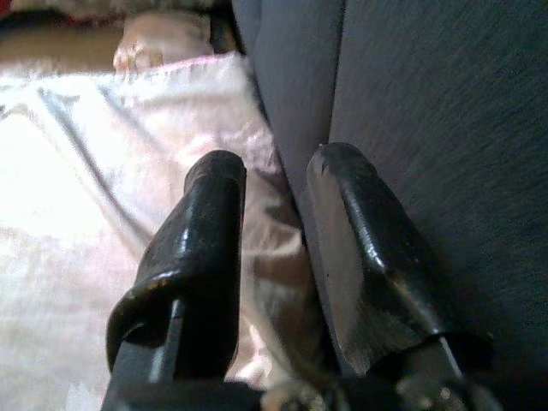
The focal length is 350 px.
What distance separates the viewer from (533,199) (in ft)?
0.273

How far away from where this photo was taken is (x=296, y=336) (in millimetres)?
235

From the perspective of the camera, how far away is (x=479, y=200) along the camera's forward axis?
0.098 meters

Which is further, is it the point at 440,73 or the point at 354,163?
the point at 440,73

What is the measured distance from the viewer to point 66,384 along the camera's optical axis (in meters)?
0.219

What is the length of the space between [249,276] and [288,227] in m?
0.071

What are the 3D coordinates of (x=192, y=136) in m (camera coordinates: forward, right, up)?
(0.378, -0.088, 0.071)

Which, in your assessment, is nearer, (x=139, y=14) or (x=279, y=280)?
(x=279, y=280)

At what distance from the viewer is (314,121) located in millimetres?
259

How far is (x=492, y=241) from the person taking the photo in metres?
0.096

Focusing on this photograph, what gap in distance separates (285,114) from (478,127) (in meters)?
0.240

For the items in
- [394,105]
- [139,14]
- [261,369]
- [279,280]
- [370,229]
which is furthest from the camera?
[139,14]

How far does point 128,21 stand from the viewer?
2.511ft

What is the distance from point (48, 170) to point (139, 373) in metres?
0.351

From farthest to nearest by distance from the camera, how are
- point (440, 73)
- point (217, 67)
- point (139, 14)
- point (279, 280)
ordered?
point (139, 14)
point (217, 67)
point (279, 280)
point (440, 73)

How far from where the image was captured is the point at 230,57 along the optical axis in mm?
475

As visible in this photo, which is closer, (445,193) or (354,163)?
(354,163)

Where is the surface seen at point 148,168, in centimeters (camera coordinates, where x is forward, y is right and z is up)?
(35.0, -12.6, 3.4)

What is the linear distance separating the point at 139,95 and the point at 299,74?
0.255m

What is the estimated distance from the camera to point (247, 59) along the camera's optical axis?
18.90 inches

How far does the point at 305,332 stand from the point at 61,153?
0.306m

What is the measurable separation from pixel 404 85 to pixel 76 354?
25.7cm

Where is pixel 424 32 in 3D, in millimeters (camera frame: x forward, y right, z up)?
(116, 52, 57)
